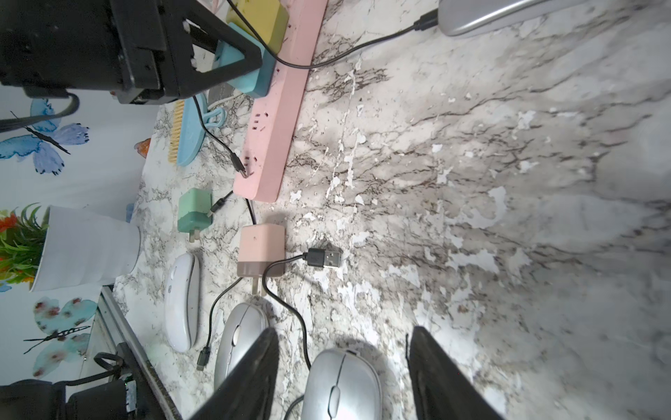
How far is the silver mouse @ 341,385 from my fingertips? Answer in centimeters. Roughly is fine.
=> 8 centimeters
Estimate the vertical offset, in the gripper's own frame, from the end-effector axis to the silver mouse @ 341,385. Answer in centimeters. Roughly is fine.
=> 7 centimeters down
